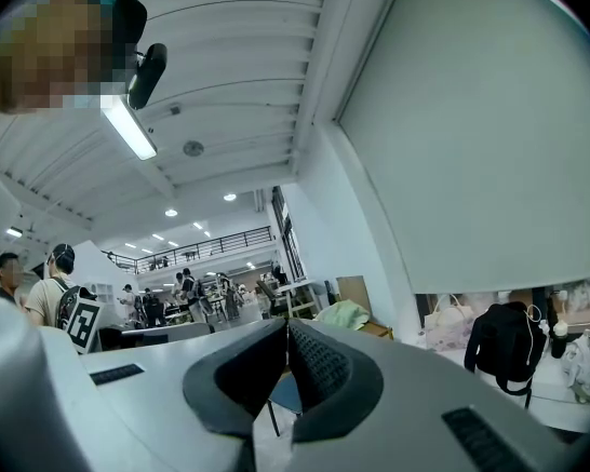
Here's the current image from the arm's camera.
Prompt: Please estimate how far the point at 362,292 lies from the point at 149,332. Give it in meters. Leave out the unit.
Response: 1.69

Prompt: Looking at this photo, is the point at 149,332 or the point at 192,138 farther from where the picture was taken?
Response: point at 192,138

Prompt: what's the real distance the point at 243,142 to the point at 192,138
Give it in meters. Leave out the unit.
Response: 0.62

